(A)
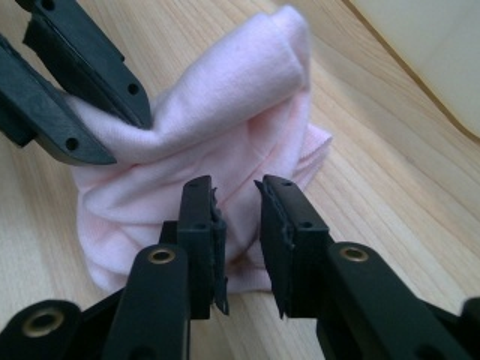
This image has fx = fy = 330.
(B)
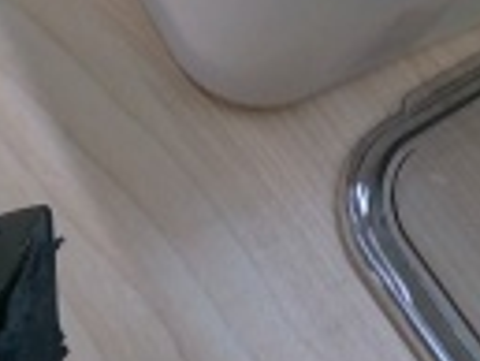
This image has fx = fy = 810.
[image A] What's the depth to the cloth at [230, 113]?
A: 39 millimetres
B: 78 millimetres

B

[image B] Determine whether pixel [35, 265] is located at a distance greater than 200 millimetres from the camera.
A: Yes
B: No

B

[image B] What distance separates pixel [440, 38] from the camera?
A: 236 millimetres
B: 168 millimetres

A

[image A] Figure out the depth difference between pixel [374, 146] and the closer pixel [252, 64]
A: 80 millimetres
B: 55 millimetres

A

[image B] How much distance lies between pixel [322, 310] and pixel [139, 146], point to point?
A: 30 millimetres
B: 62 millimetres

B

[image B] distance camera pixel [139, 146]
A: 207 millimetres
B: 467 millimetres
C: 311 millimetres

A

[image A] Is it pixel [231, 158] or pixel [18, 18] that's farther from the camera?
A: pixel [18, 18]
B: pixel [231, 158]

A

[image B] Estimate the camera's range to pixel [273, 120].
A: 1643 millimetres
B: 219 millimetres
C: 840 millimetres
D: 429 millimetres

B

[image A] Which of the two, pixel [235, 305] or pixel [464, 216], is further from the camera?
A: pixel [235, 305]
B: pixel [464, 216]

B

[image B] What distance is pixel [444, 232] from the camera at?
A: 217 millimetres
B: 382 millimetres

A

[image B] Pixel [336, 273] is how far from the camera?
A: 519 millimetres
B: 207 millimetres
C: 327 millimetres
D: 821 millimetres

B

